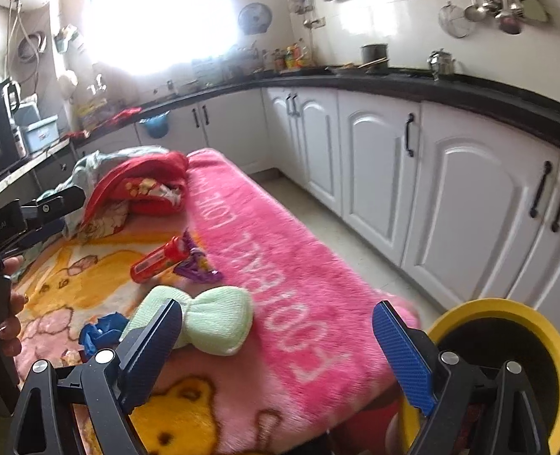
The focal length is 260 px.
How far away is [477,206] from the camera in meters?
0.50

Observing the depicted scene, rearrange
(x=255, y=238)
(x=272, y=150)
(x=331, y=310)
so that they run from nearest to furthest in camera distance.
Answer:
(x=331, y=310), (x=255, y=238), (x=272, y=150)

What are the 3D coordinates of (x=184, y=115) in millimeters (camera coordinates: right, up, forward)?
(-596, 706, 1436)

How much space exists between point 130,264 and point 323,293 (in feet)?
0.99

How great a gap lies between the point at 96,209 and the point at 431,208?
855mm

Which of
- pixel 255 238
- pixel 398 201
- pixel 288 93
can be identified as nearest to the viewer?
pixel 255 238

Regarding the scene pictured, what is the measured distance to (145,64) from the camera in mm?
1582

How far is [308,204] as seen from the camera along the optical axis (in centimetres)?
152.9

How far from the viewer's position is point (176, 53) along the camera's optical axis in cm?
163.4

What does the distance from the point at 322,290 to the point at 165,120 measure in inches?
57.31

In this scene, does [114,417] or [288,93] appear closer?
[114,417]

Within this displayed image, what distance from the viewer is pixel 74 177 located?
49.8 centimetres

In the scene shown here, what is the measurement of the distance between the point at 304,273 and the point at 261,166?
63.78 inches

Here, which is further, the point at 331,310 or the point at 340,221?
the point at 340,221

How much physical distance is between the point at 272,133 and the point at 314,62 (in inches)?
28.43

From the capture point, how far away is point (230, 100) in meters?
1.51

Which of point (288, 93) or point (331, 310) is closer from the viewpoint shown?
point (331, 310)

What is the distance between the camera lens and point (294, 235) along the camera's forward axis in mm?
370

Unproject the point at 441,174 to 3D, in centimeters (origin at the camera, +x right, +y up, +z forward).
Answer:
(43.4, 14.6, 58.5)

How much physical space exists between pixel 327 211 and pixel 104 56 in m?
2.14

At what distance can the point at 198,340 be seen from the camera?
210mm

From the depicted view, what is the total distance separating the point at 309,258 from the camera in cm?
32.7

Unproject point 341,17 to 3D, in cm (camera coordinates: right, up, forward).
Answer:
(41.5, 142.0, 126.7)
